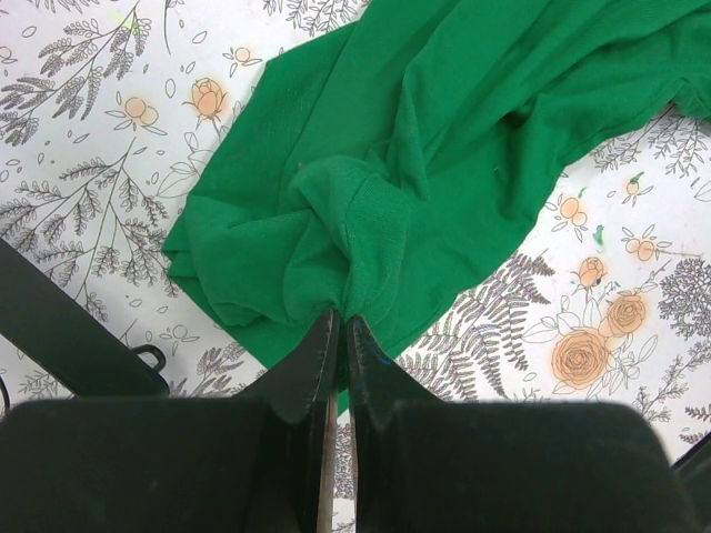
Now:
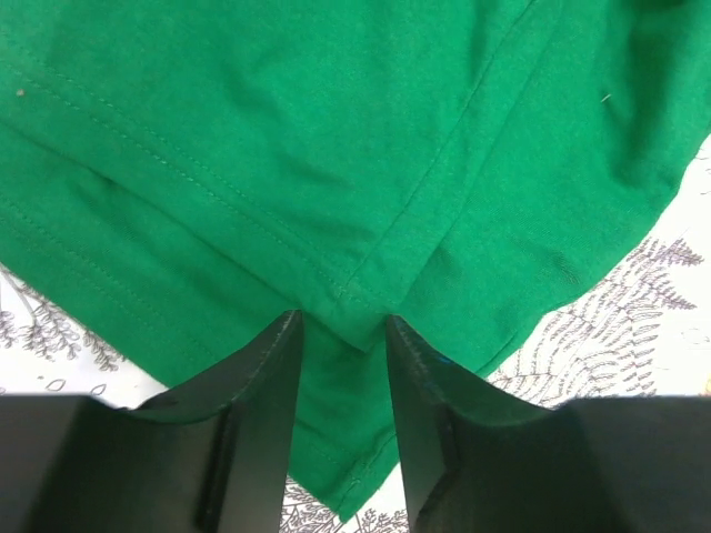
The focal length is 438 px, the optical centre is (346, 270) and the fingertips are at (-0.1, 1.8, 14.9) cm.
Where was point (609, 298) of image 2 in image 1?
[495, 289]
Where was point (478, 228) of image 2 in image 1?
[419, 238]
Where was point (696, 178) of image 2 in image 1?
[548, 221]
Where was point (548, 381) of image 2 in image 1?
[454, 341]
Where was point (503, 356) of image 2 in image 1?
[433, 320]
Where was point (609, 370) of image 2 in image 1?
[494, 338]
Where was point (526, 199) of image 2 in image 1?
[448, 223]
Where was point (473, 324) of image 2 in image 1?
[415, 298]
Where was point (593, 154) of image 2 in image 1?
[488, 200]
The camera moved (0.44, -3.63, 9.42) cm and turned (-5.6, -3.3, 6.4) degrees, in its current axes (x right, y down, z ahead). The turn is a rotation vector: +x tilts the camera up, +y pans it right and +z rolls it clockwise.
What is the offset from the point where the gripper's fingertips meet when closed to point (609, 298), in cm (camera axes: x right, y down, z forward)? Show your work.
Same point in image 1: (495, 289)
Lens distortion: small
With the camera's turn undone = (495, 289) rotated by (5.6, 3.3, -6.4) degrees = (523, 228)
Disparity in x = 523 - 609 = -86 px
Pixels from centre = 523 - 346 = 177 px
Depth = (focal length * move right - pixels from centre * move ahead) / disparity = (438 * 0.44 - 177 * 9.42) / (-86) = (192.72 - 1667.34) / (-86) = -1474.62 / (-86) = 17.1 cm
Right of the camera ~ 10.4 cm
Down from the camera ~ 1.1 cm
Offset = (right, down, depth) - fingertips = (10.4, 1.1, 17.1) - (-0.1, 1.8, 14.9) = (10.5, -0.7, 2.2) cm
Would the fingertips close on that exact spot? no
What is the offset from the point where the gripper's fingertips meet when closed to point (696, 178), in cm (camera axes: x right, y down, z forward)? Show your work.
Same point in image 1: (548, 221)
Lens distortion: small
With the camera's turn undone = (548, 221) rotated by (5.6, 3.3, -6.4) degrees = (574, 150)
Disparity in x = 574 - 696 = -122 px
Pixels from centre = 574 - 346 = 228 px
Depth = (focal length * move right - pixels from centre * move ahead) / disparity = (438 * 0.44 - 228 * 9.42) / (-122) = (192.72 - 2147.76) / (-122) = -1955.04 / (-122) = 16.0 cm
Right of the camera ~ 13.0 cm
Down from the camera ~ -3.5 cm
Offset = (right, down, depth) - fingertips = (13.0, -3.5, 16.0) - (-0.1, 1.8, 14.9) = (13.1, -5.3, 1.1) cm
Would the fingertips close on that exact spot? no
